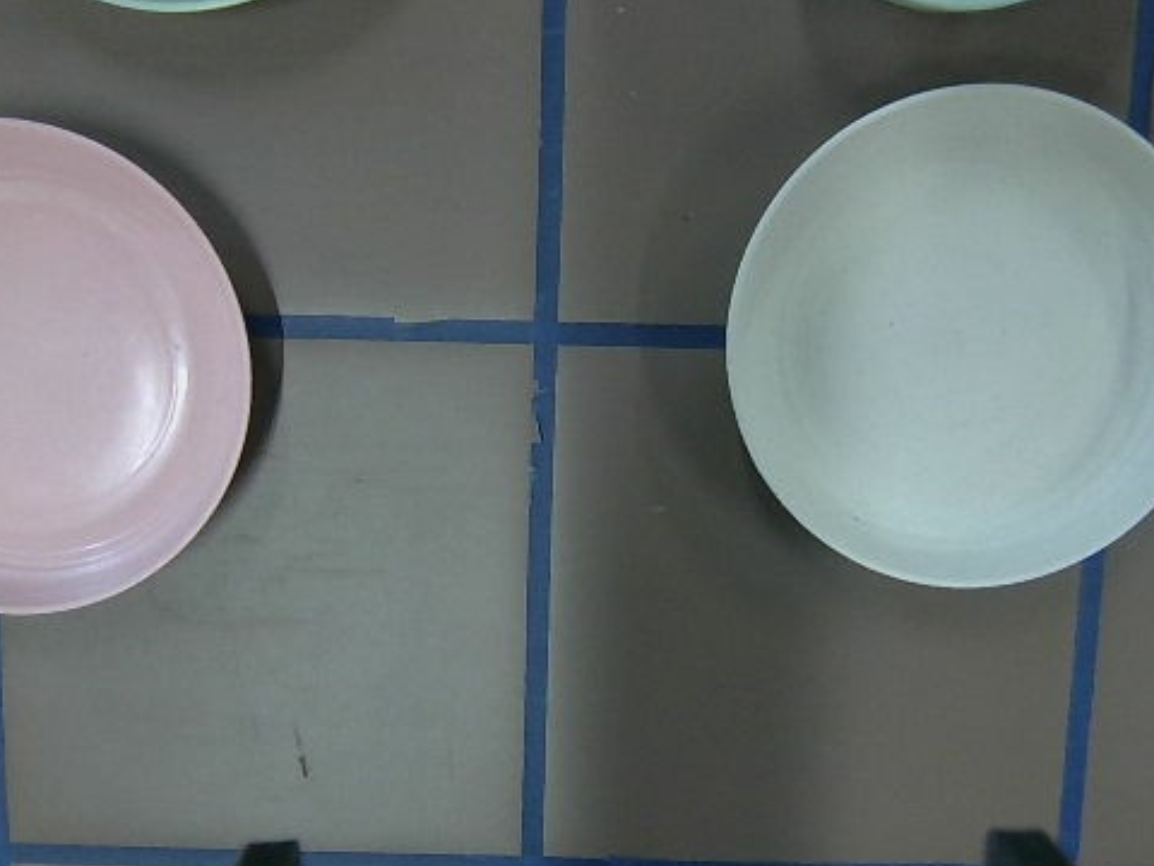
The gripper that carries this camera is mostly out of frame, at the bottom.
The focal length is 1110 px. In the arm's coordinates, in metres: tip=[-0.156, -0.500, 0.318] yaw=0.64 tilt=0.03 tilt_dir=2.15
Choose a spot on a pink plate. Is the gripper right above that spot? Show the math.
Pink plate: at (10, 350)
Where the gripper would land: (583, 528)
Offset right in the picture ≈ -0.243 m
Offset up in the picture ≈ 0.082 m
Picture right, in the arm's axes = (cos(yaw), sin(yaw)) = (cos(0.64), sin(0.64)) = (0.802, 0.597)
Picture up, in the arm's axes = (-sin(yaw), cos(yaw)) = (-0.597, 0.802)
Move = offset right · picture right + offset up · picture up = -0.243 · (0.802, 0.597) + 0.082 · (-0.597, 0.802) = (-0.244, -0.079) m
Goal = tip + move = (-0.156, -0.500) + (-0.244, -0.079) = (-0.400, -0.579) m
Length of the move = √((-0.244)² + (-0.079)²) = 0.256 m
Lined up (within 0.02 m)? 0.256 ≥ 0.02, so no
